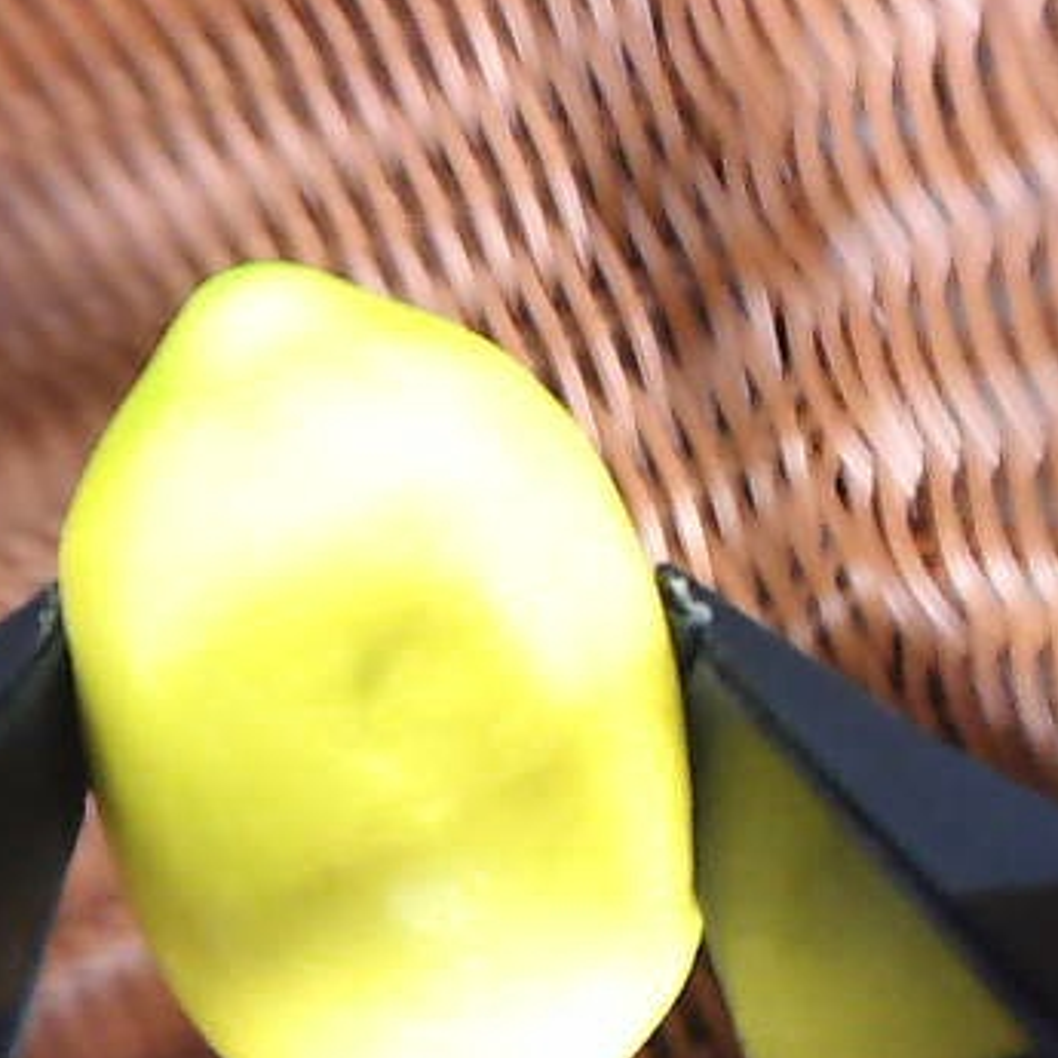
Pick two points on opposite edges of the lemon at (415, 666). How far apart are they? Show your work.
Actual span ≈ 4.7 cm
Endpoints: (81, 698), (667, 643)
Span in pixels = √((667 − 81)² + (698 − 643)²) = 589 px
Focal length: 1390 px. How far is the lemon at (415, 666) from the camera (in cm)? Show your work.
Distance from the camera = focal length × actual span / span in pixels = 1390 × 4.7 / 589 = 11.1 cm
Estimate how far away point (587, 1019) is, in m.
0.107
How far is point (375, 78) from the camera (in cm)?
17.0
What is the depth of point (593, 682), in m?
0.107
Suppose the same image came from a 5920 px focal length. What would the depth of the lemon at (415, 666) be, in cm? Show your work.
Distance from the camera = focal length × actual span / span in pixels = 5920 × 4.7 / 589 = 47.2 cm
